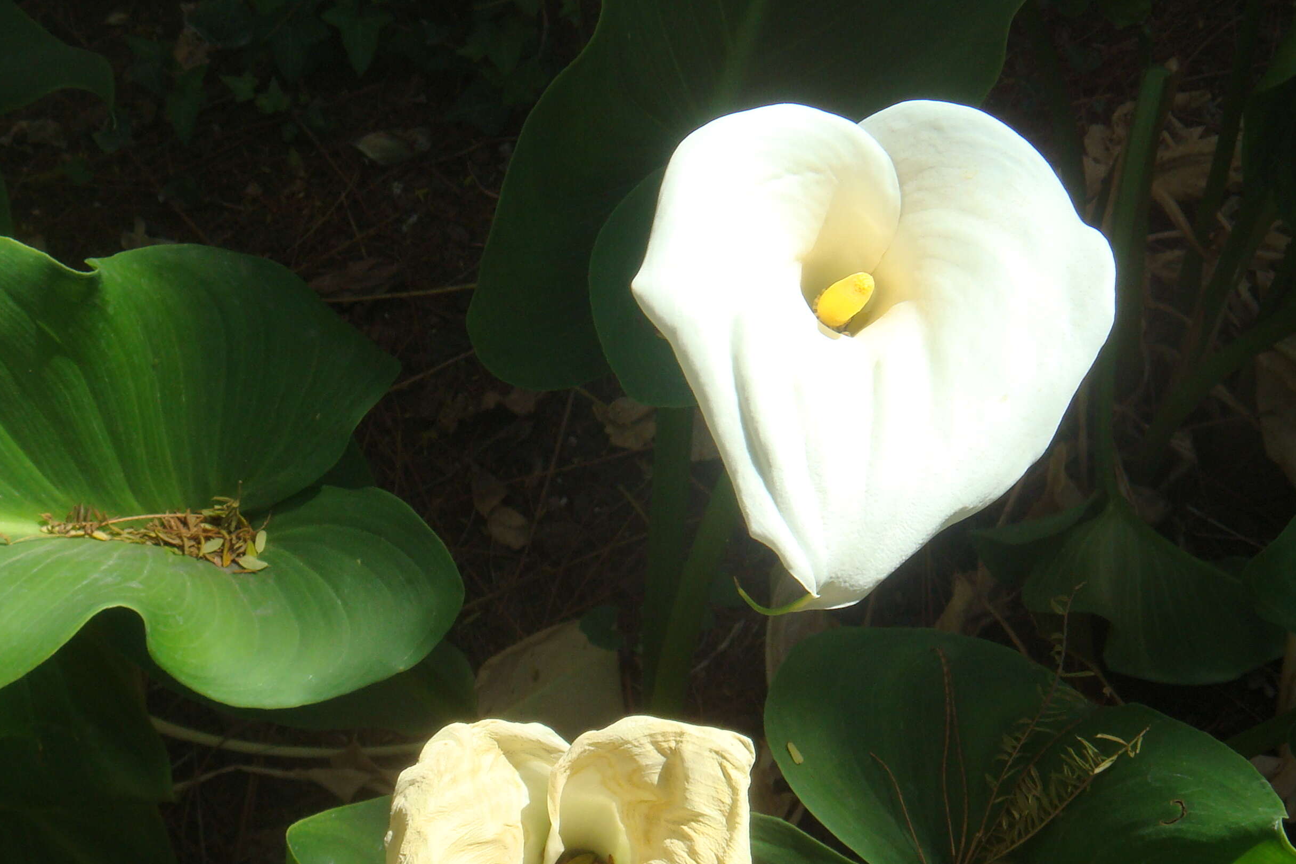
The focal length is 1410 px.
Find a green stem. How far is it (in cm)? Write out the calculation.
Location: (1127, 268)
Opposite edges: (1095, 487), (1155, 67)
Size in the image = √((1155 − 1095)² + (487 − 67)²) = 424 px
Physical size ≈ 15.1 cm
Depth = focal length × physical size / size in the image = 1410 × 15.1 / 424 = 50.2 cm
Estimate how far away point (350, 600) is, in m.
0.404
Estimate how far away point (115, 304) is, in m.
0.397
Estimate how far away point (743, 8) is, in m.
0.411
